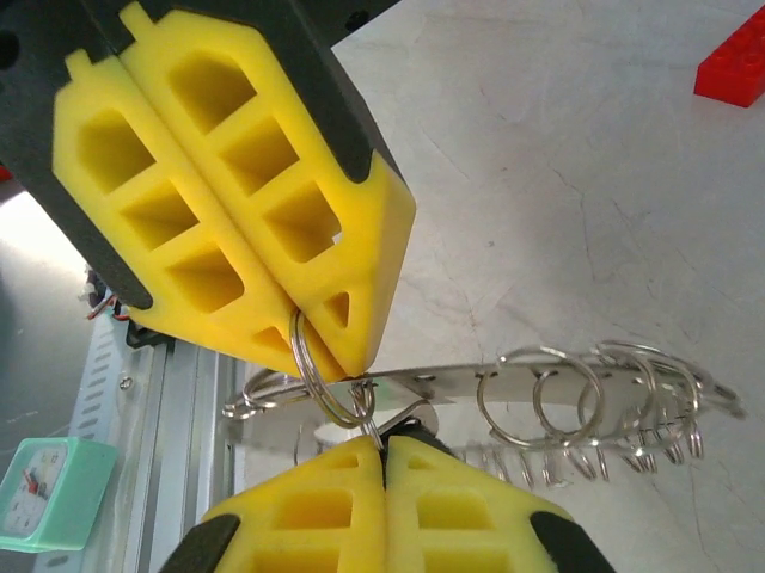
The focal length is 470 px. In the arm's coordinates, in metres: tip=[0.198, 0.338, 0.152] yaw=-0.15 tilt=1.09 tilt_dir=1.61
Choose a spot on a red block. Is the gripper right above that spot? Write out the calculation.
Red block: pixel (732, 76)
Spot straight below the gripper: (494, 542)
Gap right in the image ≈ 0.166 m
Gap up in the image ≈ 0.220 m
Image right, in the arm's axes = (cos(yaw), sin(yaw)) = (cos(-0.15), sin(-0.15)) = (0.989, -0.149)
Image up, in the arm's axes = (-sin(yaw), cos(yaw)) = (0.149, 0.989)
Move = gap right · image right + gap up · image up = 0.166 · (0.989, -0.149) + 0.220 · (0.149, 0.989) = (0.197, 0.193) m
Goal = tip + move = (0.198, 0.338) + (0.197, 0.193) = (0.395, 0.531) m
Length of the move = √(0.197² + 0.193²) = 0.276 m
Lined up (within 0.02 m)? 0.276 ≥ 0.02, so no
